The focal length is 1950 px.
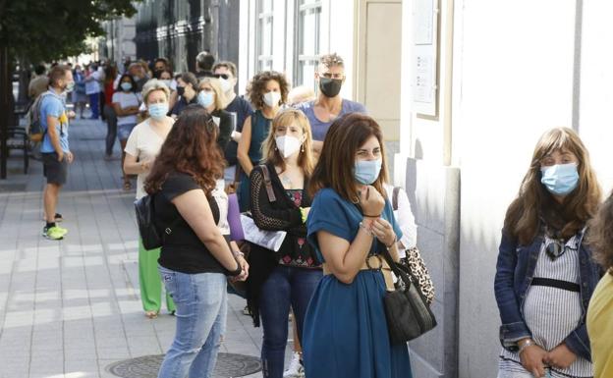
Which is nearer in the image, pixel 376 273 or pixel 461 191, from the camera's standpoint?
pixel 376 273

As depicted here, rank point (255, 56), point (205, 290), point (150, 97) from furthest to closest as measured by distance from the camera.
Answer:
1. point (255, 56)
2. point (150, 97)
3. point (205, 290)

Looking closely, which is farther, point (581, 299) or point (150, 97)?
point (150, 97)

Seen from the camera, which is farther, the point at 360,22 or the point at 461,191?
the point at 360,22

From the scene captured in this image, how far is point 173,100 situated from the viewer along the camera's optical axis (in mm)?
21018

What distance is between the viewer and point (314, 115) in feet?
44.9

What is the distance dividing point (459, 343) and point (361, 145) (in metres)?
3.73

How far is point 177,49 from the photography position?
152ft

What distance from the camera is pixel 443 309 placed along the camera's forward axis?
1151 cm

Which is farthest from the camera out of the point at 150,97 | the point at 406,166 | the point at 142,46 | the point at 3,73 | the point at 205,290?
the point at 142,46

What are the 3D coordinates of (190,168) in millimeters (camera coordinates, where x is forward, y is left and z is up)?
(9993, 598, 106)

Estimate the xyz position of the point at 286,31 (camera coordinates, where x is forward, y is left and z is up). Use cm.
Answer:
(2149, 22, 174)

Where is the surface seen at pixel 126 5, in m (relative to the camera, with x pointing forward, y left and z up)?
(39.07, 3.62, 3.69)

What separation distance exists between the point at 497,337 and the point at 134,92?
2387 cm

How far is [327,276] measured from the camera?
8.10 meters

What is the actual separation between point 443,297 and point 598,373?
6030mm

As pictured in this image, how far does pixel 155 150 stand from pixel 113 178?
19.1m

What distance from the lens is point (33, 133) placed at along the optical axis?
23.5 meters

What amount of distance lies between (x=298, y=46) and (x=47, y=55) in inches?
758

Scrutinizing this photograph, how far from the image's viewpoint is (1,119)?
33666 millimetres

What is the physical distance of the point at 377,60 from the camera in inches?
625

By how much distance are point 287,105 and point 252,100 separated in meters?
0.27

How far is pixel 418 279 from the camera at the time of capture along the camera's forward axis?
8828mm
